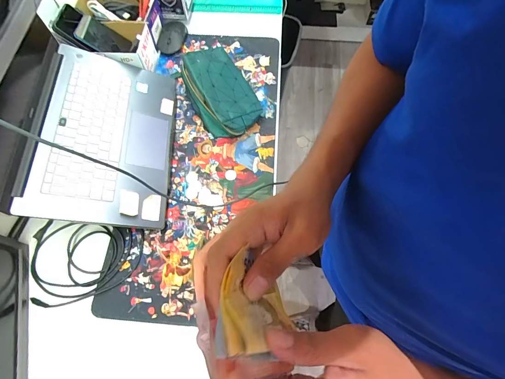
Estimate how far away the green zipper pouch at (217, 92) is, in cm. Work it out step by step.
Edge pixels: (194, 51), (243, 134)
Actual size ≈ 20.9 cm
Size in the image = √((243 - 194)² + (134 - 51)²) = 96 px
Focal length ≈ 290 px
Distance from the camera = focal length × actual size / size in the image = 290 × 20.9 / 96 = 63.1 cm
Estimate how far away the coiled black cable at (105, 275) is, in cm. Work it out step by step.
Edge pixels: (29, 264), (139, 263)
Actual size ≈ 19.6 cm
Size in the image = √((139 - 29)² + (264 - 263)²) = 110 px
Distance from the camera = focal length × actual size / size in the image = 290 × 19.6 / 110 = 51.7 cm
